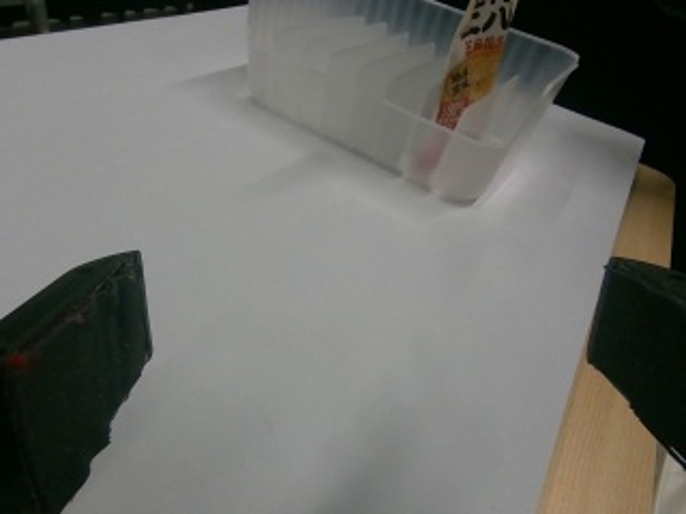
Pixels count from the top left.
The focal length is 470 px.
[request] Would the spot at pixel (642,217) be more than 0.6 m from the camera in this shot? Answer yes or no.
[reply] no
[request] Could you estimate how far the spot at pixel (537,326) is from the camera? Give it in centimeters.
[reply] 25.6 cm.
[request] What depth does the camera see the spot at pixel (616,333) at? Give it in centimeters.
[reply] It's roughly 7.4 cm from the lens.
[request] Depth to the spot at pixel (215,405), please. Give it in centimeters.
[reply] Depth: 18.1 cm.
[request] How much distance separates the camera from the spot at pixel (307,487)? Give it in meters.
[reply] Roughly 0.166 m.
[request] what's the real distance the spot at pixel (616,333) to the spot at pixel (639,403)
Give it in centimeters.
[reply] It comes to 1.1 cm.
